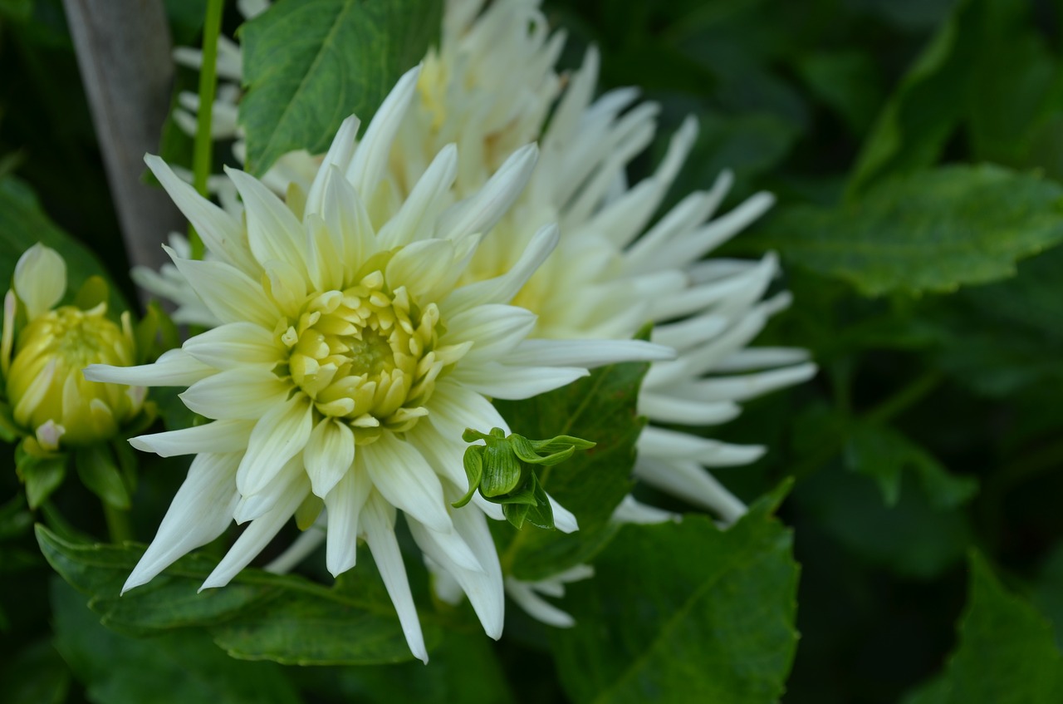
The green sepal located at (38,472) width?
13 millimeters

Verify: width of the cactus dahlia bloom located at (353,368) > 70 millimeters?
yes

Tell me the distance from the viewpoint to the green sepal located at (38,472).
413 millimeters

